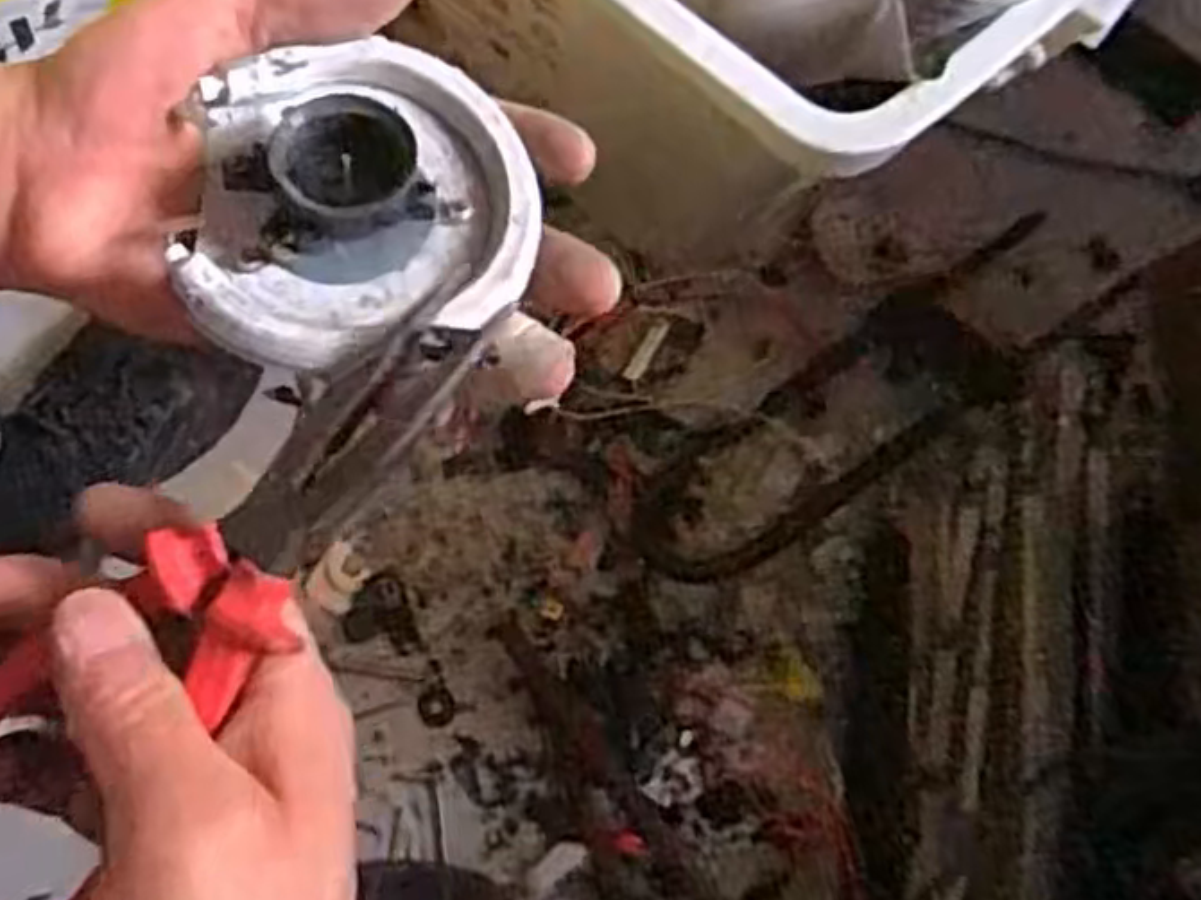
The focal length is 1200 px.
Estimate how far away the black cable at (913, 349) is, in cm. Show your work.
Edge pixels: (629, 525), (1042, 220)
Real span ≈ 31.0 cm
Span in the image = √((1042 − 629)² + (525 − 220)²) = 513 px
Distance from the camera = focal length × real span / span in the image = 1200 × 31.0 / 513 = 72.5 cm
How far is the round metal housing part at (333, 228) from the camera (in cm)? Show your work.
Edge pixels: (172, 244), (541, 244)
Real span ≈ 9.4 cm
Span in the image = 541 − 172 = 369 px
Distance from the camera = focal length × real span / span in the image = 1200 × 9.4 / 369 = 30.6 cm
